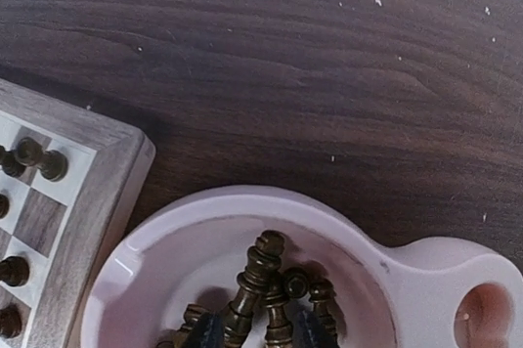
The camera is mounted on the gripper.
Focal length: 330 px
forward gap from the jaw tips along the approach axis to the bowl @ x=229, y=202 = 47 mm
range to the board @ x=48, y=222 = 152 mm
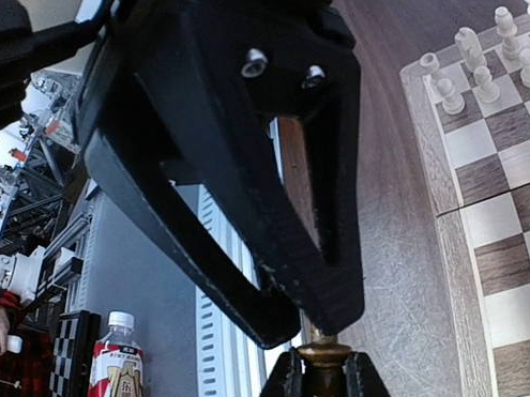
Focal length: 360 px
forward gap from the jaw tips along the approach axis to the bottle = 137 mm
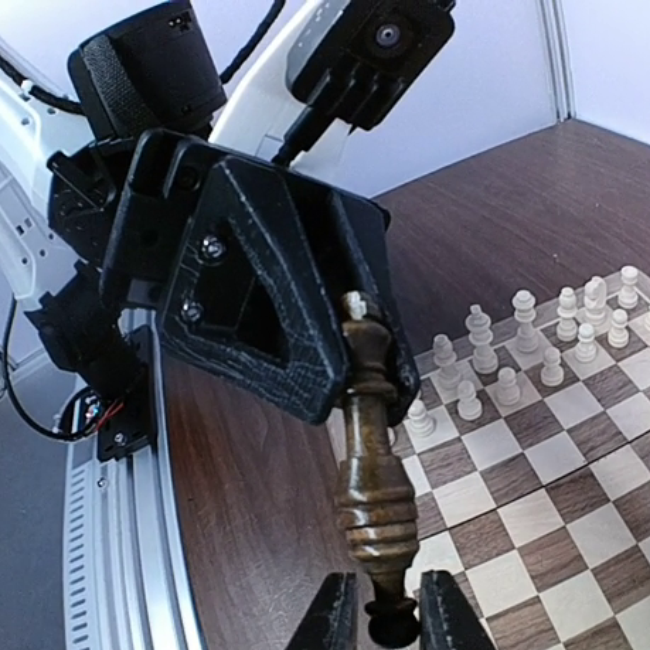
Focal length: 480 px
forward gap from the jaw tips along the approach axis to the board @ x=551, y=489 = 139 mm
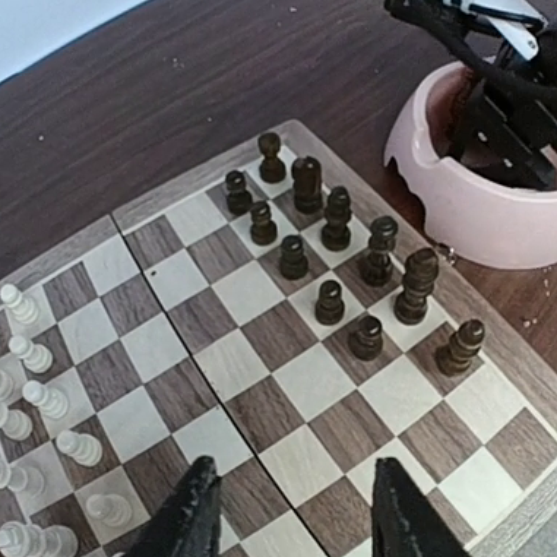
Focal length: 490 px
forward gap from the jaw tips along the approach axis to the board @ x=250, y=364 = 124 mm
